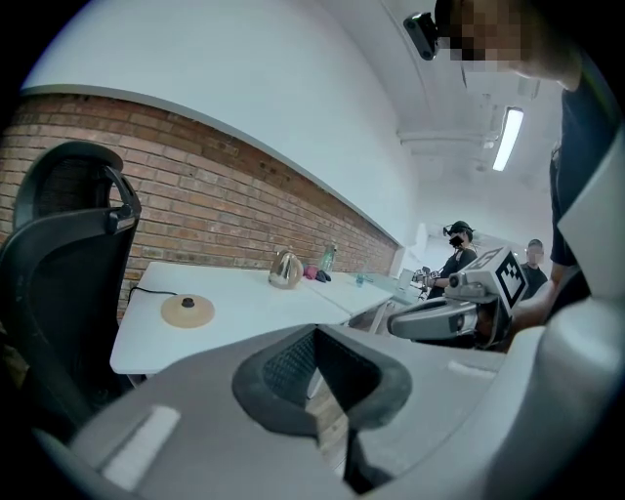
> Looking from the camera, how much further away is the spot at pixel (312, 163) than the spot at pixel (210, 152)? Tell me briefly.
By about 29.5 centimeters.
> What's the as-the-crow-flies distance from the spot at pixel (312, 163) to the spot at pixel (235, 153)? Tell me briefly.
Looks like 45.7 centimeters.
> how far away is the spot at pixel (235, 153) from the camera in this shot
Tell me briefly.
65.2 centimeters from the camera.
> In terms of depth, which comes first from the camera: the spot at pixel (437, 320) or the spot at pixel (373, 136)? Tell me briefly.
the spot at pixel (437, 320)
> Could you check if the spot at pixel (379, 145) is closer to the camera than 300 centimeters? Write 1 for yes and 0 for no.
1
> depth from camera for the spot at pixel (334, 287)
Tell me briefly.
About 101.8 centimeters.
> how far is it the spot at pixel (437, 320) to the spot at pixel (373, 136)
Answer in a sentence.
I'd say 179.3 centimeters.
